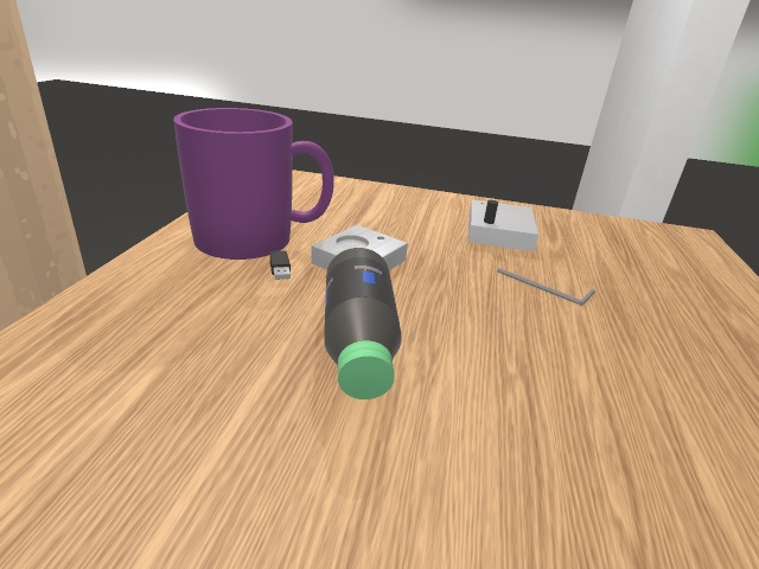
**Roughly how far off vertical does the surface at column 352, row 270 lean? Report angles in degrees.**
75

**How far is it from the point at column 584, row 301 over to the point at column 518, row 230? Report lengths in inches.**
4

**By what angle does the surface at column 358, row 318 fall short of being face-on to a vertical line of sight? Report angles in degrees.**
26

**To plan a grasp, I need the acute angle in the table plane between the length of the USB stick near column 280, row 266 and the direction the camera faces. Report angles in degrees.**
18

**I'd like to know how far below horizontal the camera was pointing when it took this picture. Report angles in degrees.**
30

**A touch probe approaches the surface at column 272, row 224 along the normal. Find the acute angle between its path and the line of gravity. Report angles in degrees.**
87

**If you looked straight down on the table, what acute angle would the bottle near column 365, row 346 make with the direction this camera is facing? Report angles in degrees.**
7

